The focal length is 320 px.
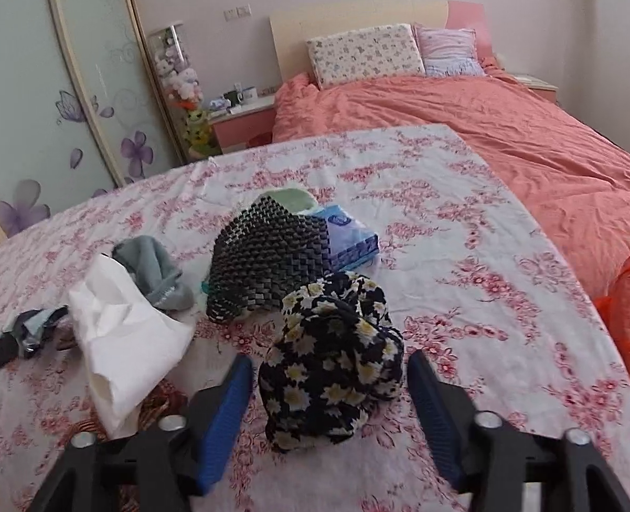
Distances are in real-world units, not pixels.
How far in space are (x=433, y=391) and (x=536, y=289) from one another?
0.436 ft

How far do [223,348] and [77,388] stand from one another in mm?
124

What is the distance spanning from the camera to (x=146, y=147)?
5.788 ft

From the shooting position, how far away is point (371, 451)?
4.82 inches

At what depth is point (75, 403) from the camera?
16.2cm

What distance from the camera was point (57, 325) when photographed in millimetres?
206

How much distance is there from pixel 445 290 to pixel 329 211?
9.9 centimetres

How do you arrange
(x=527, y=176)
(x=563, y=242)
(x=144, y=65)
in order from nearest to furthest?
(x=563, y=242)
(x=527, y=176)
(x=144, y=65)

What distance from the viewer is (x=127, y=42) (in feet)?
4.859

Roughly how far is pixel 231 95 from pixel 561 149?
1.869 meters

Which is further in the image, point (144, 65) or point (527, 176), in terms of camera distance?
point (144, 65)

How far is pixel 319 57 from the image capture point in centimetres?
165.6

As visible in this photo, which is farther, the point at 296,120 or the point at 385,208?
the point at 296,120

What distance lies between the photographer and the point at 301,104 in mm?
1447

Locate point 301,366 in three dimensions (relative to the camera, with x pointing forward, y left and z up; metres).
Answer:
(0.110, 0.005, -0.039)

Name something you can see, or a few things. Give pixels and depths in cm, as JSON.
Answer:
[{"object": "grey sock", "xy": [157, 266], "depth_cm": 21.9}, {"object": "coral cover", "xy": [543, 146], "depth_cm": 86.7}, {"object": "flowered tablecloth", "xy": [464, 251], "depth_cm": 20.5}, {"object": "blue tissue pack", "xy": [351, 240], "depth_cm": 20.2}, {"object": "white paper bag", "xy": [123, 334], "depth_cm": 12.1}]

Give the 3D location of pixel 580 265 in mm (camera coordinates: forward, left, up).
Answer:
(461, -501, -8)

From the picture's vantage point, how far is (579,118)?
2003mm
